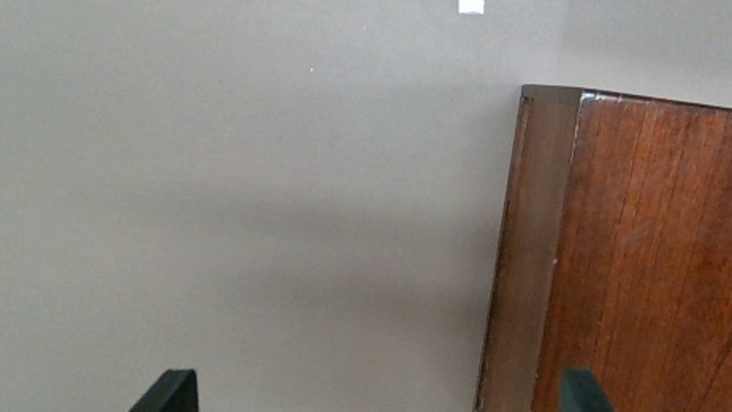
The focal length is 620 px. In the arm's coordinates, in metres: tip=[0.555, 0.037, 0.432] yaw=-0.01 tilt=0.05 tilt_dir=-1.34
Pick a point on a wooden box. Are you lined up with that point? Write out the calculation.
Wooden box: at (715, 257)
Spot straight below the gripper: (402, 154)
Gap right in the image: about 0.207 m
Gap up in the image: about -0.042 m
Image right, in the arm's axes = (cos(yaw), sin(yaw)) = (cos(-0.01), sin(-0.01)) = (1.000, -0.010)
Image up, in the arm's axes = (-sin(yaw), cos(yaw)) = (0.010, 1.000)
Move = gap right * image right + gap up * image up = 0.207 * (1.000, -0.010) + (-0.042) * (0.010, 1.000) = (0.207, -0.044) m
Target = tip + move = (0.555, 0.037) + (0.207, -0.044) = (0.762, -0.007) m
Length of the move = sqrt(0.207^2 + (-0.044)^2) = 0.212 m
Lined up (within 0.02 m)? 0.212 >= 0.02, so no
